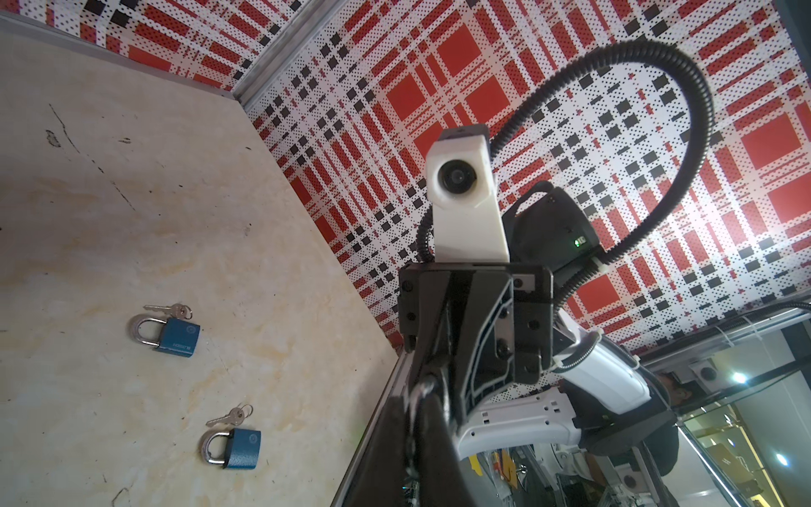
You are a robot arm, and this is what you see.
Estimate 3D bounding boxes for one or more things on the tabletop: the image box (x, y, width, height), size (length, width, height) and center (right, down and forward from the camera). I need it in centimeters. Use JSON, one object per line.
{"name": "blue padlock", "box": [201, 428, 60, 41], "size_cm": [5.4, 3.4, 1.5], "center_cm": [-19.9, 21.1, 33.5]}

